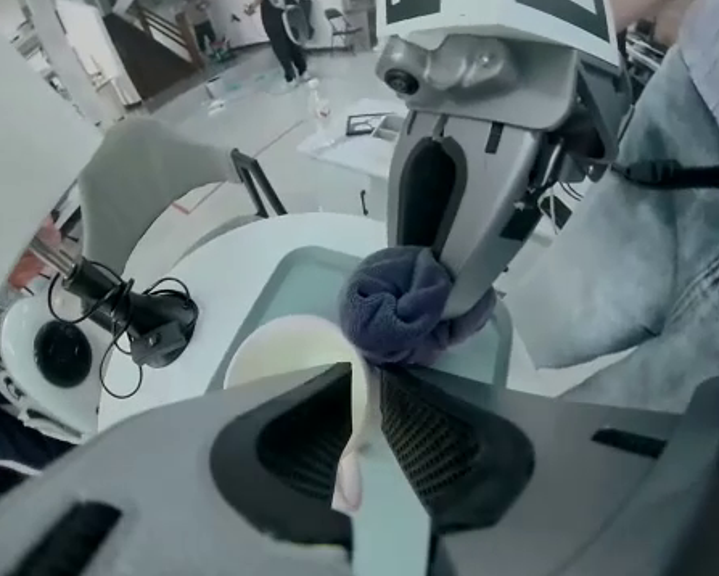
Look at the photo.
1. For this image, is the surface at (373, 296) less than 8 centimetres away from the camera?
No
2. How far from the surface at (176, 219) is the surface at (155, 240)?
19.1 centimetres
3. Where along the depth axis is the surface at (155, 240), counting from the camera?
127.9 centimetres
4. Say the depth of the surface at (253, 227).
30.6 centimetres
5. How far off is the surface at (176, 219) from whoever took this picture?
134.1 centimetres
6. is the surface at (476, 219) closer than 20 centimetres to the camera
Yes
